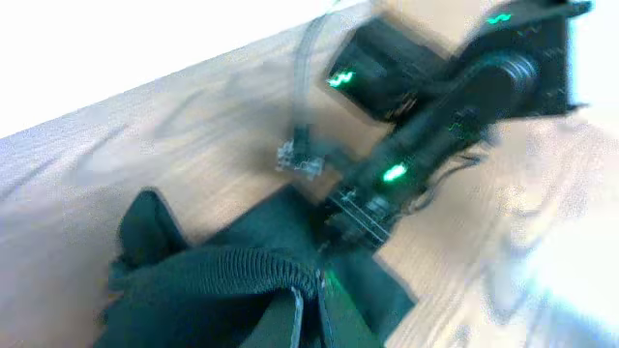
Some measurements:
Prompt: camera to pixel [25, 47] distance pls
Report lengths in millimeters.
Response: 337mm

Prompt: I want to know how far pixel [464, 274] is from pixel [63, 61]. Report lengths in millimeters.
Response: 548mm

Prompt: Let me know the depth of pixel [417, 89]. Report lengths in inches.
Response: 8.9in

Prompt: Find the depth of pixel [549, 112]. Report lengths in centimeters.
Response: 18.2cm

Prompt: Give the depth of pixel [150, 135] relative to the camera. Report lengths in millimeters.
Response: 412mm

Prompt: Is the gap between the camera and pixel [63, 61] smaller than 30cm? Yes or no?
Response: No

